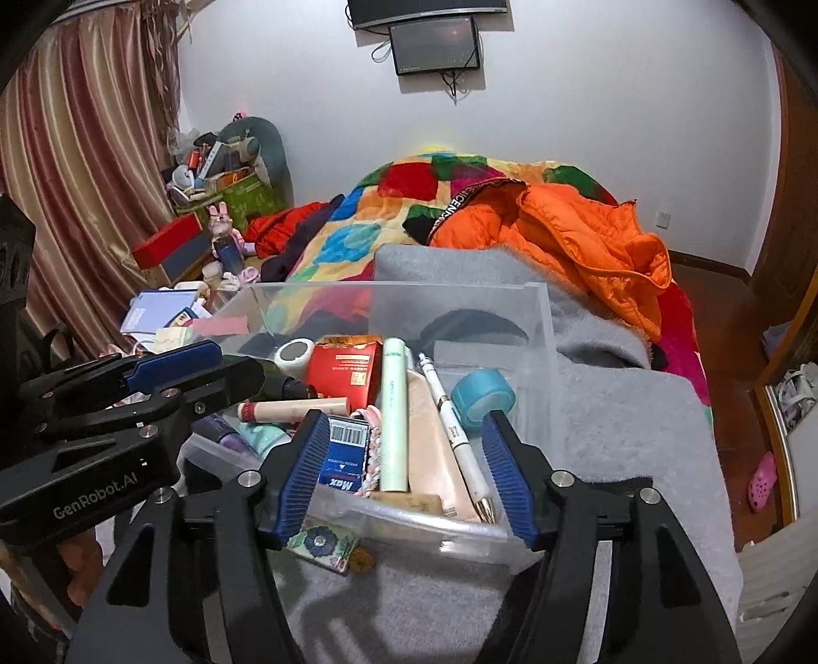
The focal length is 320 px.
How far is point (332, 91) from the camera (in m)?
1.259
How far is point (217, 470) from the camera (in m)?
0.178
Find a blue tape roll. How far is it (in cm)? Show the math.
Location: (484, 390)
Edge pixels: (457, 411), (507, 382)
Apparent size = √((507 − 457)² + (411 − 382)²) = 58 px
Real size ≈ 3.5 cm
Depth = focal length × real size ÷ apparent size = 320 × 3.5 ÷ 58 = 19.3 cm
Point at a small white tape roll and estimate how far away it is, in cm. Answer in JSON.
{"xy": [294, 356], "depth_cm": 25.1}
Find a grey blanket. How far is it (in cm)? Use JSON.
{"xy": [632, 420], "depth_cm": 17.4}
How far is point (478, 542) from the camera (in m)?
0.093
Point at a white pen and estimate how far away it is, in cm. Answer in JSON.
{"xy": [475, 482], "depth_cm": 16.0}
